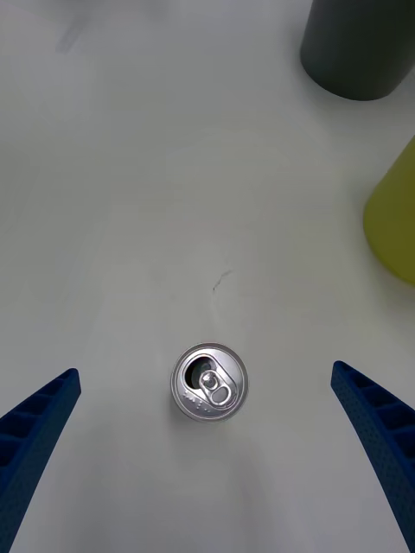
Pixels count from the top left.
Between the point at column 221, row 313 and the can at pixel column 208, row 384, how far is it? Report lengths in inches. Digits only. 4.9
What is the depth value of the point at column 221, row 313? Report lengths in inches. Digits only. 13.5
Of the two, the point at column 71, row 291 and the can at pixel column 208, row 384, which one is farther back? point at column 71, row 291
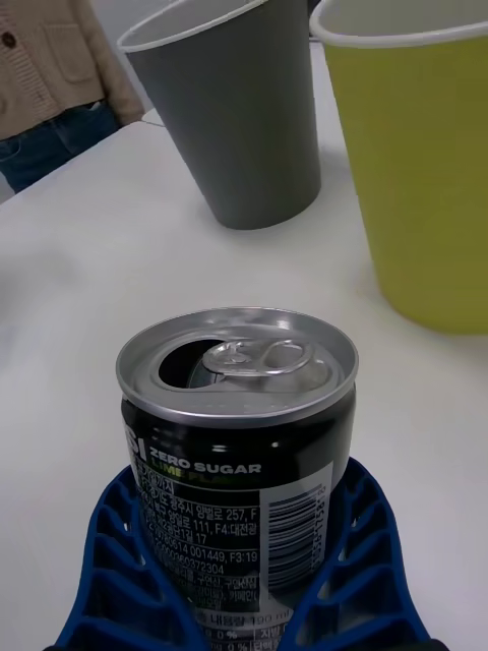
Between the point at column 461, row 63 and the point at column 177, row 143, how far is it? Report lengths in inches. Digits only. 13.7
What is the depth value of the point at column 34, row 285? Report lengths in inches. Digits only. 23.1
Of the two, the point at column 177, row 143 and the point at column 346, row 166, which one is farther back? point at column 346, row 166
